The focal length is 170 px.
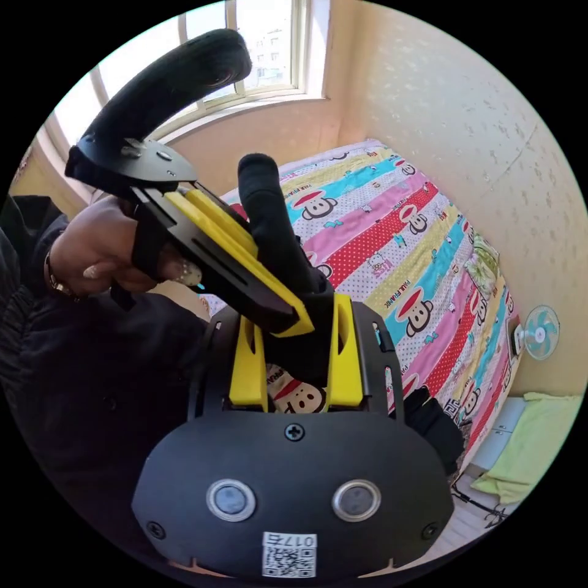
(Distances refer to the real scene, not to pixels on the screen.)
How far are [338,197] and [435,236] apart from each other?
0.67 meters

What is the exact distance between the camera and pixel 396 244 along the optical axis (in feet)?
2.51

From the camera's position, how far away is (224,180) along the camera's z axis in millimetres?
1120

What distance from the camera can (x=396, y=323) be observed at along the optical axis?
665 millimetres

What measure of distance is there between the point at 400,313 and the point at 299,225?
635 mm

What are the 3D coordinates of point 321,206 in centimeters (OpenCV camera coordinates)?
(15.5, -49.0, 82.5)

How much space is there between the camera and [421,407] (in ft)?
1.57

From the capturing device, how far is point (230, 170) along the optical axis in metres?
1.08

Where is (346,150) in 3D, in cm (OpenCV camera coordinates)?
(42.0, -114.2, 98.3)

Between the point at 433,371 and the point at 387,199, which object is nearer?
the point at 433,371

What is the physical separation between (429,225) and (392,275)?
1.800ft

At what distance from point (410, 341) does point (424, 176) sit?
139.3 centimetres

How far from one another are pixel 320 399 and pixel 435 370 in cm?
58.2

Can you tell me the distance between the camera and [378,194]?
867 mm

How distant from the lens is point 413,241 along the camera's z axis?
777 millimetres

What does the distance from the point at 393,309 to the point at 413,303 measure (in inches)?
5.05

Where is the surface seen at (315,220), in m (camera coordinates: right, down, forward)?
(0.112, -0.390, 0.799)

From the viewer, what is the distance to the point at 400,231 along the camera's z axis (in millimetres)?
790

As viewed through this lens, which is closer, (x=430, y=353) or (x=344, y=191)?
(x=430, y=353)

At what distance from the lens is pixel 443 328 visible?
25.91 inches
